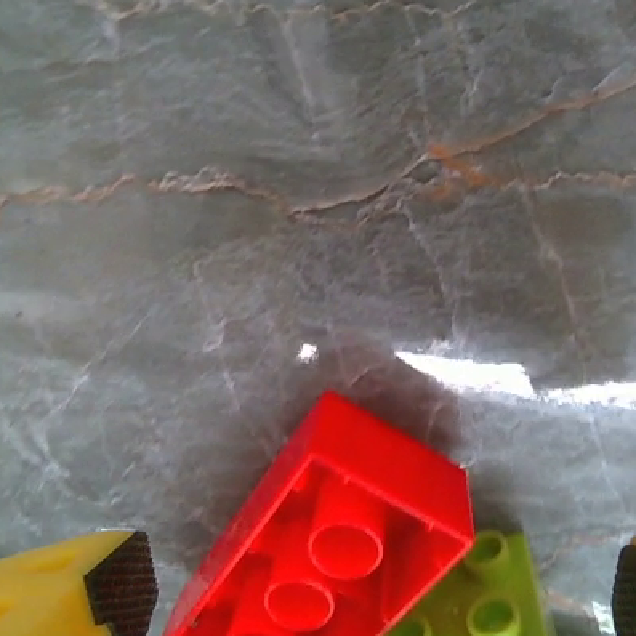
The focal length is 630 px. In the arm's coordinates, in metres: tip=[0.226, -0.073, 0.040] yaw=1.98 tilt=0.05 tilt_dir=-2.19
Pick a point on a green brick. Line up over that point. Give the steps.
Green brick: at (470, 631)
Going straight down, the gripper lands at: (385, 513)
Gap right in the picture ≈ 0.015 m
Gap up in the picture ≈ -0.022 m
Picture right, in the arm's axes = (cos(yaw), sin(yaw)) = (cos(1.98), sin(1.98)) = (-0.398, 0.917)
Picture up, in the arm's axes = (-sin(yaw), cos(yaw)) = (-0.917, -0.398)
Move = gap right × picture right + gap up × picture up = 0.015 × (-0.398, 0.917) + (-0.022) × (-0.917, -0.398) = (0.014, 0.023) m
Target = tip + move = (0.226, -0.073) + (0.014, 0.023) = (0.240, -0.050) m
Length of the move = √(0.014² + 0.023²) = 0.027 m
Lined up to begin with (within 0.02 m)? 0.027 ≥ 0.02, so no
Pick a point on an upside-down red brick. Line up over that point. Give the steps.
Upside-down red brick: at (311, 577)
Going straight down, the gripper lands at: (385, 513)
Gap right in the picture ≈ -0.013 m
Gap up in the picture ≈ -0.014 m
Picture right, in the arm's axes = (cos(yaw), sin(yaw)) = (cos(1.98), sin(1.98)) = (-0.398, 0.917)
Picture up, in the arm's axes = (-sin(yaw), cos(yaw)) = (-0.917, -0.398)
Move = gap right × picture right + gap up × picture up = -0.013 × (-0.398, 0.917) + (-0.014) × (-0.917, -0.398) = (0.018, -0.006) m
Target = tip + move = (0.226, -0.073) + (0.018, -0.006) = (0.244, -0.079) m
Length of the move = √(0.018² + (-0.006)²) = 0.019 m
Lined up to begin with (within 0.02 m)? 0.019 < 0.02, so yes
